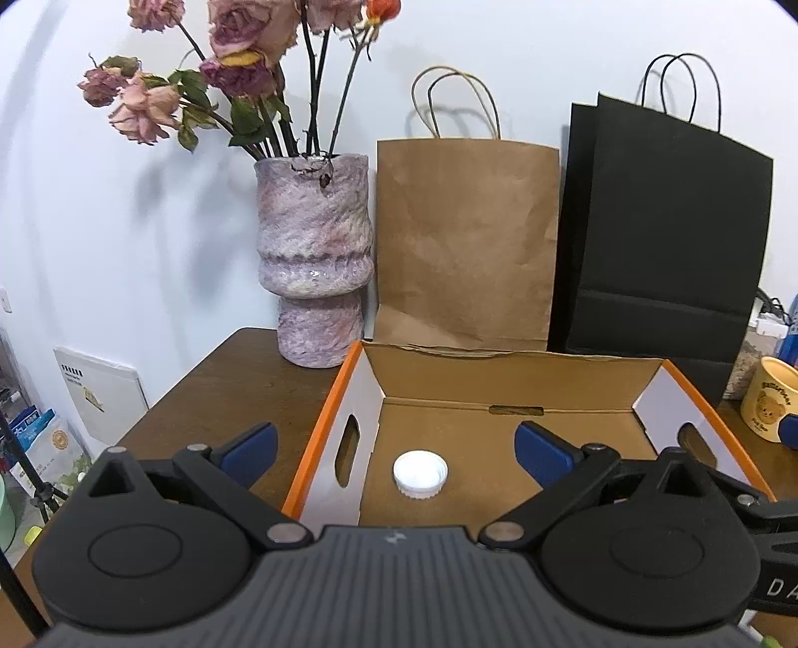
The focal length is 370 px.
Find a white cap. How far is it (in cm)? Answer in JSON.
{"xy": [420, 474], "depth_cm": 27.3}
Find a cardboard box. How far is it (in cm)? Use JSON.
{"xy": [519, 394], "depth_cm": 36.5}
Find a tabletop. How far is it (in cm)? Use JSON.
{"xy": [208, 398], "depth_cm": 37.5}
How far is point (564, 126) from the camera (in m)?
0.37
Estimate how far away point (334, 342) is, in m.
0.43
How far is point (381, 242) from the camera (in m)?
0.43
